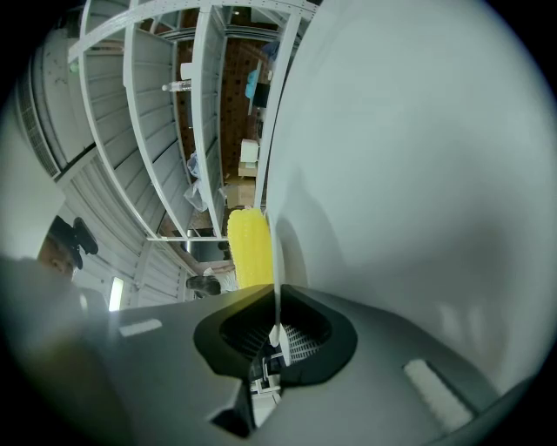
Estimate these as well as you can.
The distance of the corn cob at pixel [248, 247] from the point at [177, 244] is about 3.2 m.
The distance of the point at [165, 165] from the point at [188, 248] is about 1.5 m.
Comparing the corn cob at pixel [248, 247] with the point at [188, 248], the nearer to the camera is the corn cob at pixel [248, 247].
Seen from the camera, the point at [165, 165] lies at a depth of 0.9 m.
